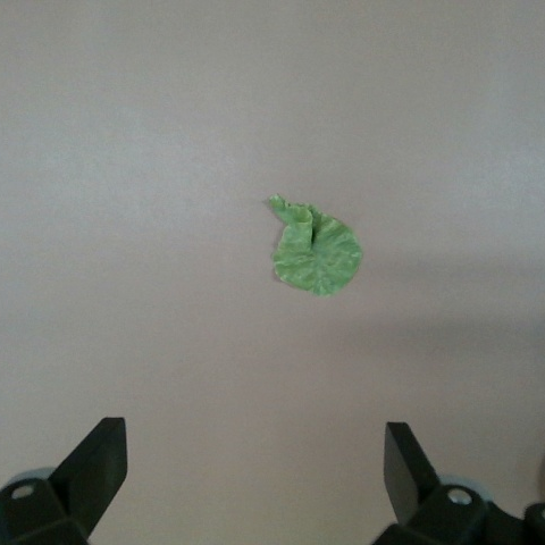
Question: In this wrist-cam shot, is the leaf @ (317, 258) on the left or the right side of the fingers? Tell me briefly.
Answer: That's right.

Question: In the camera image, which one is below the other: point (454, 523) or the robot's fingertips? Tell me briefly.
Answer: Point (454, 523) appears below the robot's fingertips in the camera image.

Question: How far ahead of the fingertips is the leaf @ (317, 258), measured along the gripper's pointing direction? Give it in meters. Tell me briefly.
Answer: Estimated 0.431 meters.

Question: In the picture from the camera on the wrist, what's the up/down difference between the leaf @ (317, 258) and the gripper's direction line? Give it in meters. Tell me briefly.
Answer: Target offset 0.050 meters up.

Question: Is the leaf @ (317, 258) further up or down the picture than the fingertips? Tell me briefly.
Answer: In the picture, the leaf @ (317, 258) appears further up.

